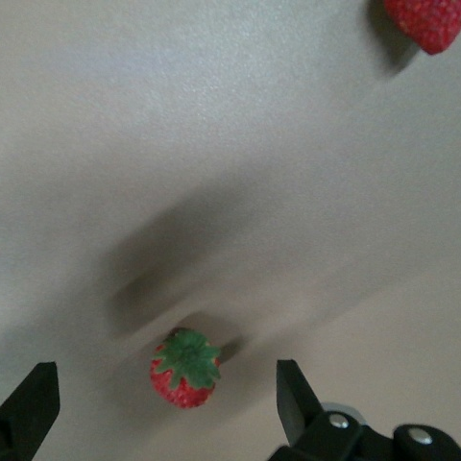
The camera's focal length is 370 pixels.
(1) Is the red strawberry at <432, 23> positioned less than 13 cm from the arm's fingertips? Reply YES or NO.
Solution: NO.
